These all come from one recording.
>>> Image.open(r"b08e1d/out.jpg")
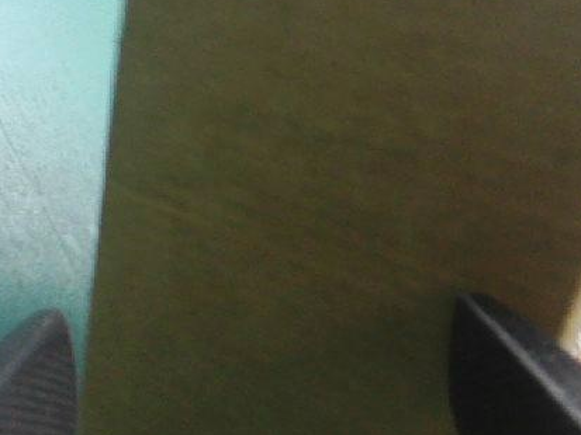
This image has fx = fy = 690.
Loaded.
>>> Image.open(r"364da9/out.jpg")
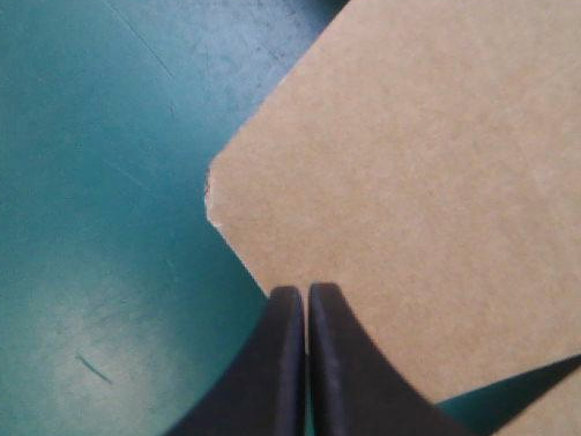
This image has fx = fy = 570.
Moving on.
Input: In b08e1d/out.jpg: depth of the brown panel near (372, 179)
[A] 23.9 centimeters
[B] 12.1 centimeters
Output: [B]
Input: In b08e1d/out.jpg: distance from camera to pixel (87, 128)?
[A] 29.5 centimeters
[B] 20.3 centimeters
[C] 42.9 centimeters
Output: [C]
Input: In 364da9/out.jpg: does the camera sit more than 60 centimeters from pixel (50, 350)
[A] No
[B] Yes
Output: [A]
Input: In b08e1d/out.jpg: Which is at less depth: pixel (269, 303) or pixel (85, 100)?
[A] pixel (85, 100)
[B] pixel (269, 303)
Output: [B]
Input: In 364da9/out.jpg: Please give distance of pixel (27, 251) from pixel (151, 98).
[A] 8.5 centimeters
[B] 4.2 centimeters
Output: [A]
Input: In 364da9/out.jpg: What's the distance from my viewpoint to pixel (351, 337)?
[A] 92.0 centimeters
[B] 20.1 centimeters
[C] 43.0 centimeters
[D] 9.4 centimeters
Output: [D]
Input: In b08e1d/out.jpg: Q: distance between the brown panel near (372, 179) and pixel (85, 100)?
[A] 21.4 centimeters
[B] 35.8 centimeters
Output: [B]
